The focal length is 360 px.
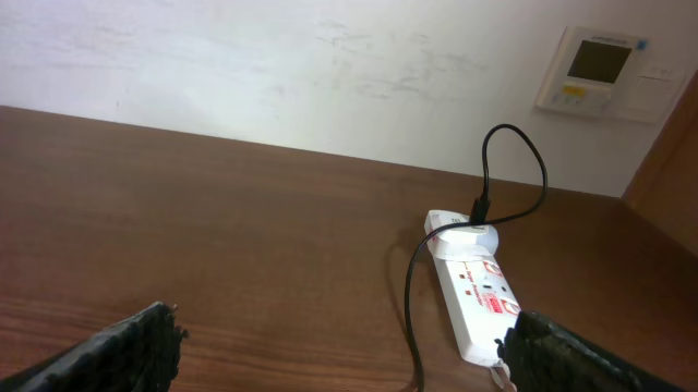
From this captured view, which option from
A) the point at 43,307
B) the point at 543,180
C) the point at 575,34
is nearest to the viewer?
the point at 43,307

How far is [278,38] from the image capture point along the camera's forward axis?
21.24 inches

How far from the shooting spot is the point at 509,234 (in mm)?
490

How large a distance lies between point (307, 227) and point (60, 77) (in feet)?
1.611

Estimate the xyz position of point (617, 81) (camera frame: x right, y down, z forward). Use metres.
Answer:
(0.451, -0.189, 0.580)

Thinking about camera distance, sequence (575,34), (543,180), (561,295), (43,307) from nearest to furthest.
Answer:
(43,307) → (561,295) → (575,34) → (543,180)

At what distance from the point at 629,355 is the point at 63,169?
664 millimetres

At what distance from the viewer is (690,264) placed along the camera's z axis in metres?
0.501

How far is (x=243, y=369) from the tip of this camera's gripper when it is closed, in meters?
0.200

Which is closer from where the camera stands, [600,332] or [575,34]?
[600,332]

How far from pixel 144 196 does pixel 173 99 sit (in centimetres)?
22.9

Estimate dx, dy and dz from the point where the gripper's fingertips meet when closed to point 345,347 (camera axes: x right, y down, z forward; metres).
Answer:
(0.000, 0.090, 0.192)

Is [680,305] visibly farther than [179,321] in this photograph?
Yes

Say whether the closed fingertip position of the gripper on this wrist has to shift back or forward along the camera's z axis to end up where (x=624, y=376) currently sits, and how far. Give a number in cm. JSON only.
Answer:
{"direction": "back", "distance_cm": 3.5}

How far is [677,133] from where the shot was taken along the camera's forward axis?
1.946 feet

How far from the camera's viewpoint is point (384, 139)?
0.621 metres

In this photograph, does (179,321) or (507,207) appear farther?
(507,207)

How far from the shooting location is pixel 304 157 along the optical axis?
598 millimetres

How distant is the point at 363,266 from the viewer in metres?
0.379

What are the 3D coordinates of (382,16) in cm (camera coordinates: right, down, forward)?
(5.5, -26.7, 52.8)

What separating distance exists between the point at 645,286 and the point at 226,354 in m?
0.490

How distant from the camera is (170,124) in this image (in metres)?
0.603

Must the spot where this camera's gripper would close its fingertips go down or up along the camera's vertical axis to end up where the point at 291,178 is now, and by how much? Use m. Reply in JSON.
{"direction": "up", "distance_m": 0.060}

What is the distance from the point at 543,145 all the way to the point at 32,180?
0.761 meters

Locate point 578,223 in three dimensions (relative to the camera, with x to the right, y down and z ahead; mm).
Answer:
(366, 46, 553)

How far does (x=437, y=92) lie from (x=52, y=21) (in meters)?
0.600

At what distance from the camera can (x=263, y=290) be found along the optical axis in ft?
1.070
